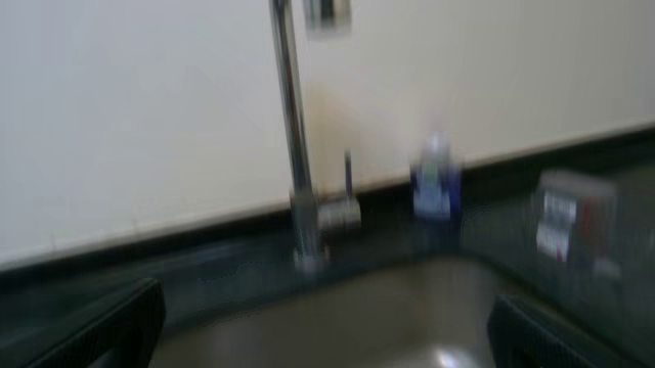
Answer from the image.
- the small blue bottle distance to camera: 497 millimeters.
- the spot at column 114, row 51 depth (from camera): 404 millimeters.
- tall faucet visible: Yes.
